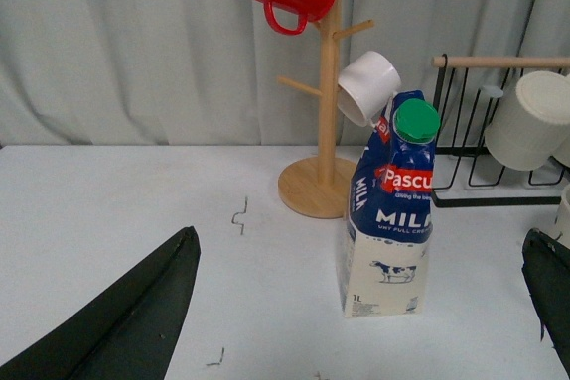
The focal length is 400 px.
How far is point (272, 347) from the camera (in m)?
0.345
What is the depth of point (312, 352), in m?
0.342
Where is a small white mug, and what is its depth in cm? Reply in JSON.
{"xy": [537, 114], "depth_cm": 41.4}
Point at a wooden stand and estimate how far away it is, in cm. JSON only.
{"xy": [314, 184], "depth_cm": 52.6}
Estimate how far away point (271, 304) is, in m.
0.384
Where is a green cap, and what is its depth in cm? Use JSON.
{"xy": [418, 122], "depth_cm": 27.0}
